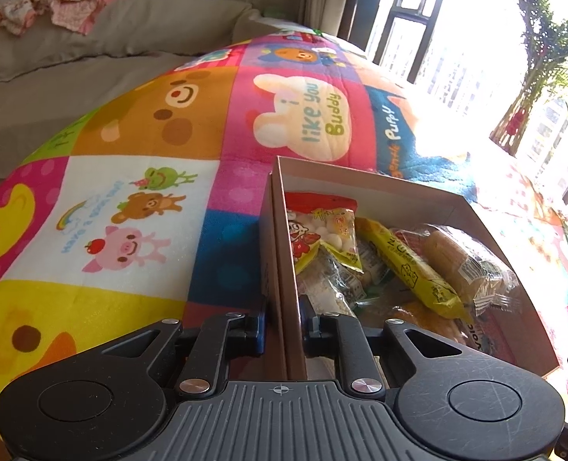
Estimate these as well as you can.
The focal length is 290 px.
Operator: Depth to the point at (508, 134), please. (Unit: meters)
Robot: 1.423 meters.
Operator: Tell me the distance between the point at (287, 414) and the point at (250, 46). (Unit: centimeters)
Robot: 60.4 centimeters.
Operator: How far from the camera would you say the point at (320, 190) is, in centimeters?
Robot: 22.5 centimeters.
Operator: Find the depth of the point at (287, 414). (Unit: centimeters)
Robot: 5.2 centimeters.
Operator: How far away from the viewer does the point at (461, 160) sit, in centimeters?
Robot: 41.0 centimeters.
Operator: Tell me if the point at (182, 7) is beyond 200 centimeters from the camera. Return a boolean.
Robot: False
